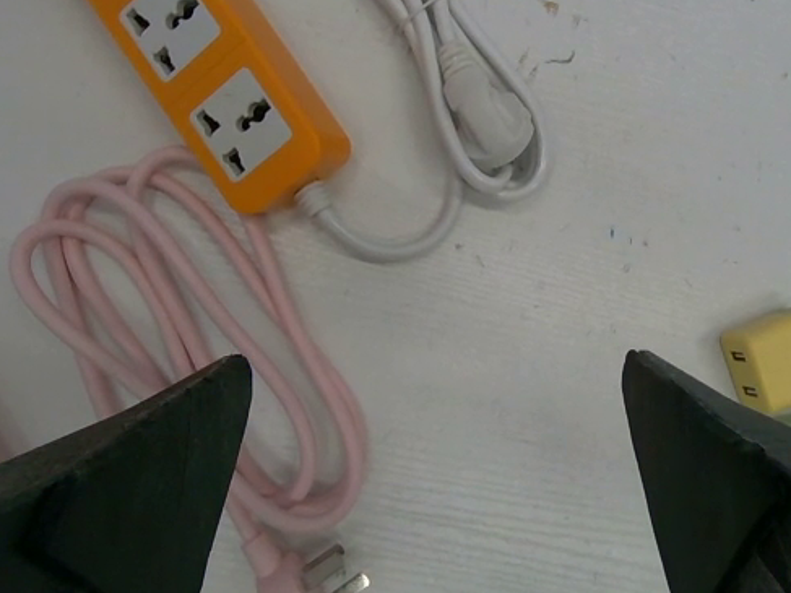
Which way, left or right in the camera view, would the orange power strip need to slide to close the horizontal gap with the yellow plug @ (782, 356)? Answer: right
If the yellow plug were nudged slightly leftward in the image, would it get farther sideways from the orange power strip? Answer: no
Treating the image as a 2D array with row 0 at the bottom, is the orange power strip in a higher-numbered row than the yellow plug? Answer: yes
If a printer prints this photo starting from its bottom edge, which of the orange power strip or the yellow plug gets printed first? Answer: the yellow plug
